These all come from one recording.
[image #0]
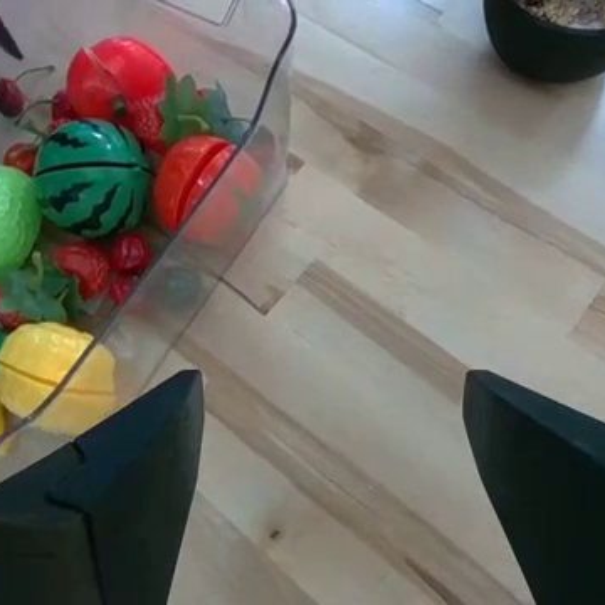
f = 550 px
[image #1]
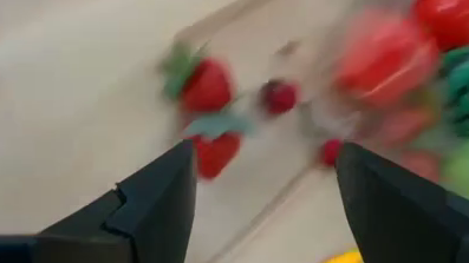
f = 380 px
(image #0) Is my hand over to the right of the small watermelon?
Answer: yes
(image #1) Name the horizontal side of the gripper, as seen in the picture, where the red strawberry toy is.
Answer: left
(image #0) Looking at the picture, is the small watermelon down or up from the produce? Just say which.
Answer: up
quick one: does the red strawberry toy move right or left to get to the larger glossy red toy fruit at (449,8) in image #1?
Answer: right
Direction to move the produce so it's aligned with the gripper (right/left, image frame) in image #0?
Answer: right
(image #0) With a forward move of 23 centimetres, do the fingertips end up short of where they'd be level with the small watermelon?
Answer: no
